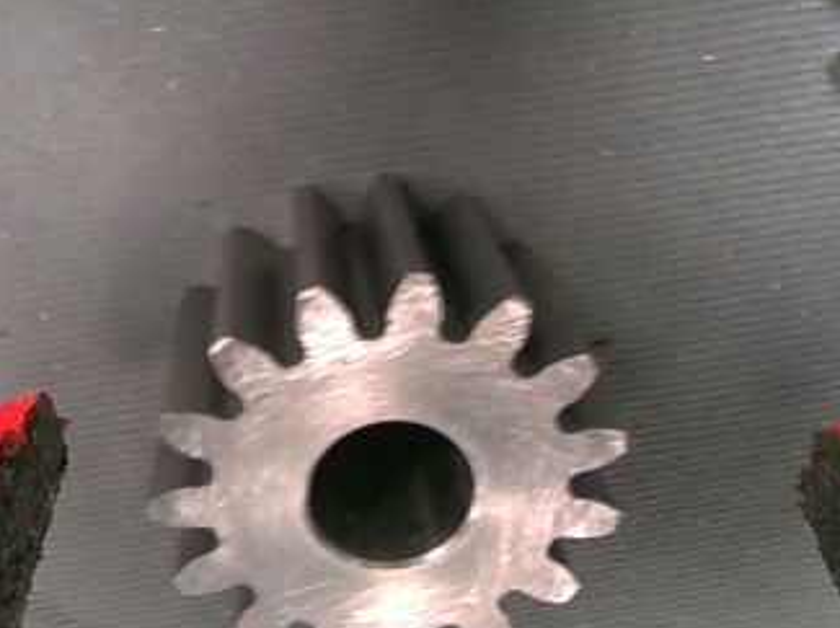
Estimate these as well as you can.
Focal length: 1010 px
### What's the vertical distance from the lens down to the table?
0.097 meters

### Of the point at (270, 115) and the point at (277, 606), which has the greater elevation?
the point at (277, 606)

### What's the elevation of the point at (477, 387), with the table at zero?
0.025 meters

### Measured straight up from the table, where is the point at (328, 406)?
0.025 meters

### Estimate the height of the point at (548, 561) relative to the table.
0.025 meters

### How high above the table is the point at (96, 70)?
0.000 meters

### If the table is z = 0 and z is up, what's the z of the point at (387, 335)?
0.025 meters

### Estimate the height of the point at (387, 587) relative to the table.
0.025 meters

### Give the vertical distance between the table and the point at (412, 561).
0.025 meters

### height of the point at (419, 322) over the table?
0.025 meters

